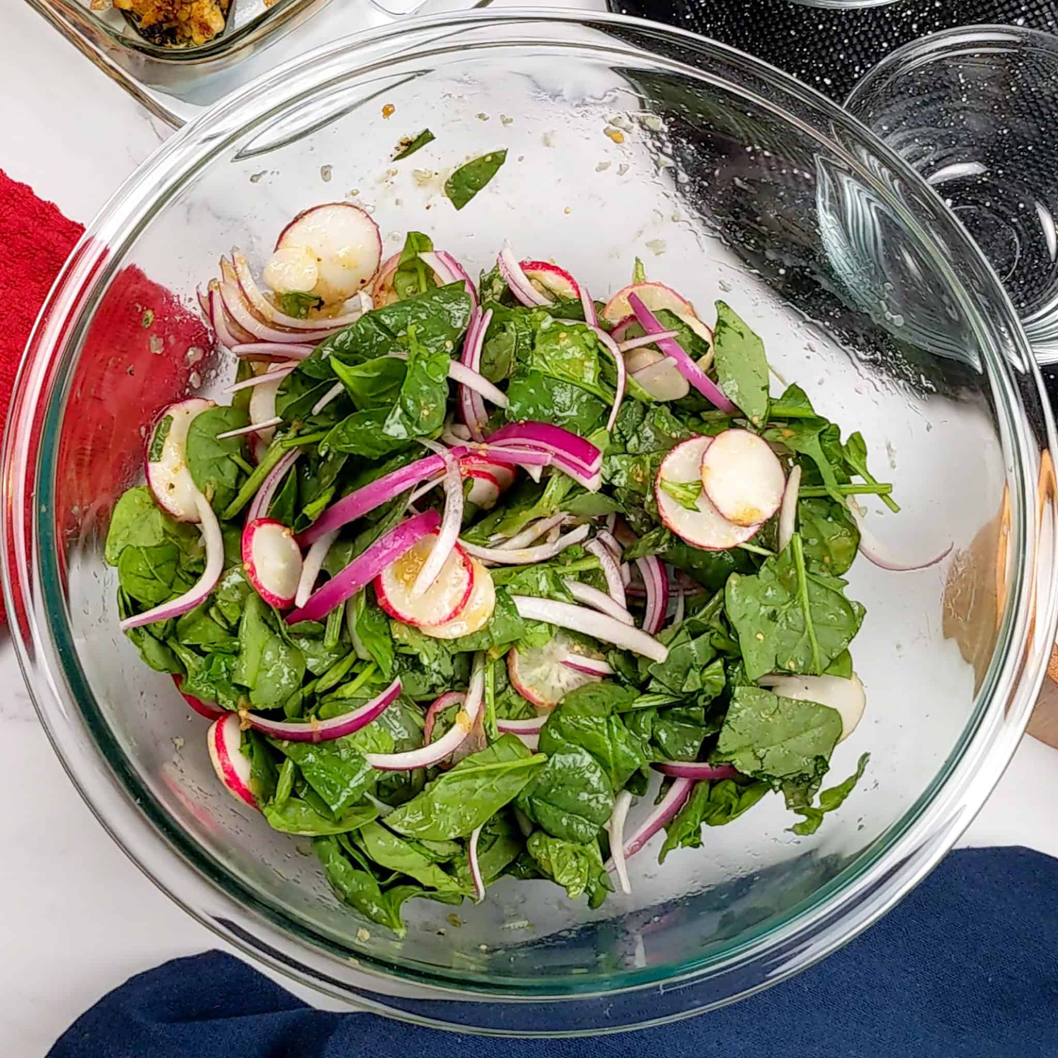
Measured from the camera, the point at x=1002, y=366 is 0.502 meters away.
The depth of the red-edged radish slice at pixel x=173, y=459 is 0.497 meters.
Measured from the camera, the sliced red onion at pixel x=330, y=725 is 0.478 meters away.
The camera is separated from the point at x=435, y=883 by 0.481 meters.
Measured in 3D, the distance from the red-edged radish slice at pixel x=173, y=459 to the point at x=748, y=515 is 0.170 meters.
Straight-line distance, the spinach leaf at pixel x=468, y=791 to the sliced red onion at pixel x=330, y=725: 0.044 meters.
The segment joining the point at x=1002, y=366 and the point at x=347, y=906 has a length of 0.254 meters.
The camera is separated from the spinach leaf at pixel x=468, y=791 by 0.473 meters.
